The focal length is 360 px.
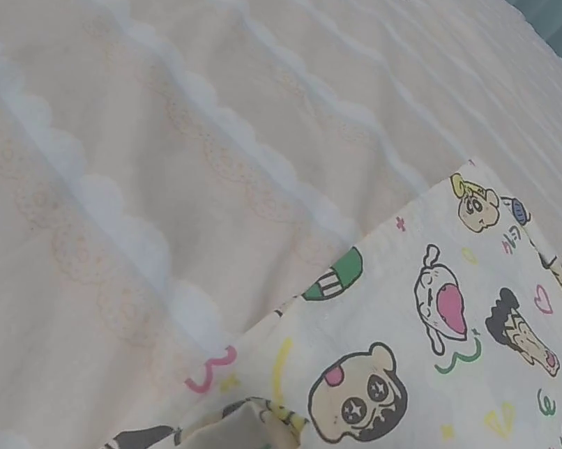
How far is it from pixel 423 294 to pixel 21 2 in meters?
0.278

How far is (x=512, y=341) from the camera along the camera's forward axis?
17.1 cm

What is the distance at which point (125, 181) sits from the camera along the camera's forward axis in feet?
0.461

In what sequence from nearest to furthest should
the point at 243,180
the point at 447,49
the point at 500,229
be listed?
the point at 243,180 < the point at 500,229 < the point at 447,49

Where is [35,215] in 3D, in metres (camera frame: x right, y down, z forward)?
(-0.090, -0.006, 0.120)

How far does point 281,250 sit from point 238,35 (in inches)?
5.97

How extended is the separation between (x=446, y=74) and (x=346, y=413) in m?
0.327

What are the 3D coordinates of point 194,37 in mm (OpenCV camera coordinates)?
(-51, -111, 204)

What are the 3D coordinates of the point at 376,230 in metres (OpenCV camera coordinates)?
(0.045, 0.002, 0.169)

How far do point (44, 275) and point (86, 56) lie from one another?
0.390 ft

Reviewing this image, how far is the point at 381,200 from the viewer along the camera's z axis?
18.9 cm

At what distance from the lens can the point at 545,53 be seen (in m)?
0.696

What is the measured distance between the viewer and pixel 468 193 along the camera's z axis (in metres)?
0.222

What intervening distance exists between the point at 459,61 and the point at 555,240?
0.223 metres

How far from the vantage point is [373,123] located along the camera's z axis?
22.3 centimetres

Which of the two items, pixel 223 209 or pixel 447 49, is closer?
pixel 223 209

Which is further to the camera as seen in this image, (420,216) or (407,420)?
(420,216)

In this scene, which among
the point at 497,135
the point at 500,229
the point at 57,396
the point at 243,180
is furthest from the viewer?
the point at 497,135

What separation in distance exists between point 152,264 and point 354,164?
119mm

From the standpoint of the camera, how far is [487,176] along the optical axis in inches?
9.45

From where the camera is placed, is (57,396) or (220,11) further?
(220,11)

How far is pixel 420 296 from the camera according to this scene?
16.1 centimetres

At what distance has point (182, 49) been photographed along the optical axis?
194 millimetres
